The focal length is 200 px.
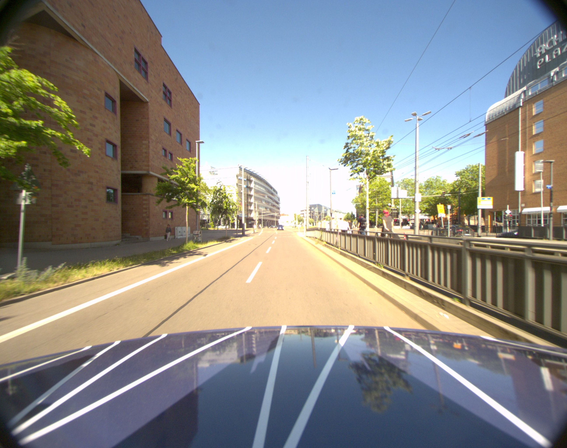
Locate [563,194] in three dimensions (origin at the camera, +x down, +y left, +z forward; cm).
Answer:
(-402, -3549, 2533)

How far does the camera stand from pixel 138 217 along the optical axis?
18.5 metres

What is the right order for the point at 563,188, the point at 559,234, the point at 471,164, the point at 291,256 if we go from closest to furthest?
the point at 291,256 → the point at 559,234 → the point at 563,188 → the point at 471,164

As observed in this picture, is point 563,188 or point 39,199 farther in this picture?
point 563,188

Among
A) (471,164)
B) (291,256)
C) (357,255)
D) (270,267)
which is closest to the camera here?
(357,255)

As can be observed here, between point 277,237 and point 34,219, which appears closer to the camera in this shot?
point 34,219

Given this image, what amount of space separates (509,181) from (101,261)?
50497 millimetres

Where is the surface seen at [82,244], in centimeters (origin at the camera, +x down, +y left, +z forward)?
(113, 1279, 1260)

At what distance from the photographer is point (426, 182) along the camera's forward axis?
254ft

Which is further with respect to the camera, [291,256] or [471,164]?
[471,164]

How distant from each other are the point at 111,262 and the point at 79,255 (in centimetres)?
349

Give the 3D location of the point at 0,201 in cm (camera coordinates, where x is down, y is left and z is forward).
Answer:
(-136, 1562, 1094)

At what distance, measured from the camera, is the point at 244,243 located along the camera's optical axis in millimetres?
19275

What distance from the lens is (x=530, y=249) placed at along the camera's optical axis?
9.73 metres

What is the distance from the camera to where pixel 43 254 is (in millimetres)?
10897

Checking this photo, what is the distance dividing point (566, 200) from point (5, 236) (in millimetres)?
52891

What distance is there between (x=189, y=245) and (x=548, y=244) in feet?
65.4

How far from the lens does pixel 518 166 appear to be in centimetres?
2966

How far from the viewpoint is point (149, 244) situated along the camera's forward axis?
17.4 metres

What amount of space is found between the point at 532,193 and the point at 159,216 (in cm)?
4909

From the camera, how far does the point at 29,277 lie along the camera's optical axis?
211 inches

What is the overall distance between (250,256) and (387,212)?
258ft

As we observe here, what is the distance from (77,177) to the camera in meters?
12.4
